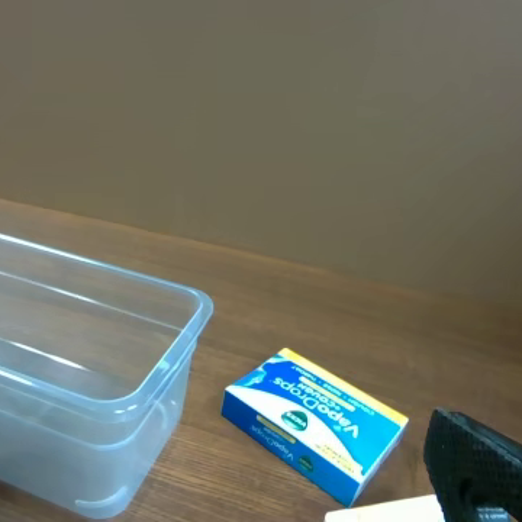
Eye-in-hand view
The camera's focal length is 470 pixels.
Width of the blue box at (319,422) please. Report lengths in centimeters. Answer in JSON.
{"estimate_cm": 11.0}
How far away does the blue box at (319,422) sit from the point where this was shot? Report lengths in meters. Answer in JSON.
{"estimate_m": 0.330}
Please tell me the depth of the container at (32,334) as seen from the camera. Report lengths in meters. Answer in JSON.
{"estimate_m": 0.397}
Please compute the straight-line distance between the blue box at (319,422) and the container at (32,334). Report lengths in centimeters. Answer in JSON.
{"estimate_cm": 24.3}
